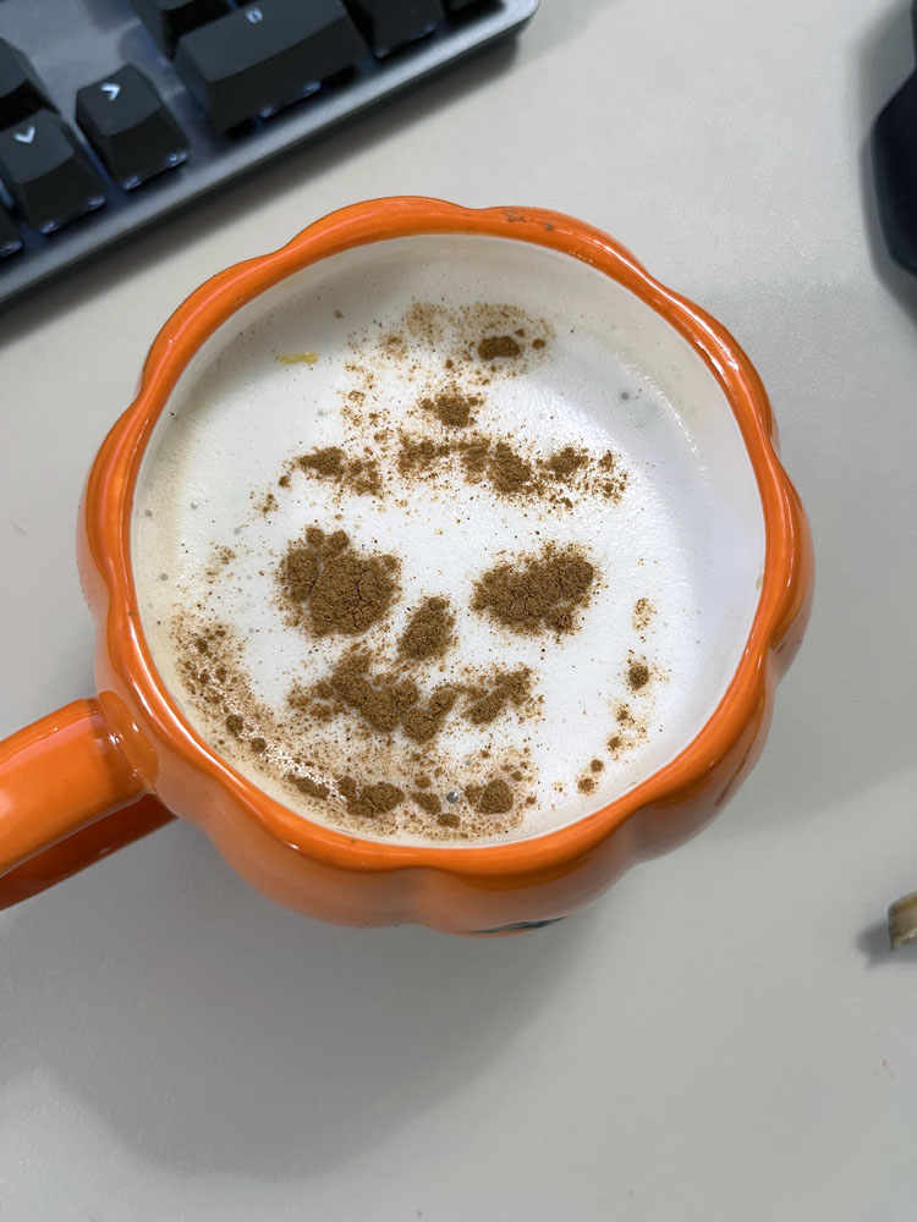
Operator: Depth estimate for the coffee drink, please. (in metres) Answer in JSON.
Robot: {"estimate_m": 0.264}
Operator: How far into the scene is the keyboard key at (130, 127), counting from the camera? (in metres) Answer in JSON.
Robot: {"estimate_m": 0.268}
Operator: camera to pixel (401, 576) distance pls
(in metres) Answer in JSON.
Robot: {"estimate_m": 0.262}
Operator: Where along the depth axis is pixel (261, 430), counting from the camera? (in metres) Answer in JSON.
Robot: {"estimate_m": 0.264}
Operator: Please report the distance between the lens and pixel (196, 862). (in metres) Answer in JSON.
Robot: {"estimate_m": 0.283}
